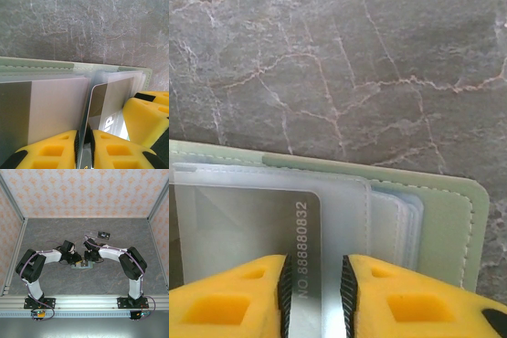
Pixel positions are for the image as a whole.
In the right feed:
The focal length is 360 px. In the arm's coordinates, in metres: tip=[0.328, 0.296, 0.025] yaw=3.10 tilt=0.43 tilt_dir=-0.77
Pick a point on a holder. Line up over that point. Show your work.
Holder: pixel (450, 212)
Spot straight below the gripper: (318, 270)
Offset right in the picture ≈ 0.032 m
Offset up in the picture ≈ 0.018 m
Picture right, in the arm's axes = (cos(yaw), sin(yaw)) = (cos(3.10), sin(3.10)) = (-0.999, 0.042)
Picture up, in the arm's axes = (-sin(yaw), cos(yaw)) = (-0.042, -0.999)
Move = offset right × picture right + offset up × picture up = 0.032 × (-0.999, 0.042) + 0.018 × (-0.042, -0.999) = (-0.033, -0.017) m
New position = tip + move = (0.328, 0.296) + (-0.033, -0.017) = (0.295, 0.279) m
Length of the move = √((-0.033)² + (-0.017)²) = 0.037 m
Lined up before the move (within 0.02 m)? 0.037 ≥ 0.02, so no
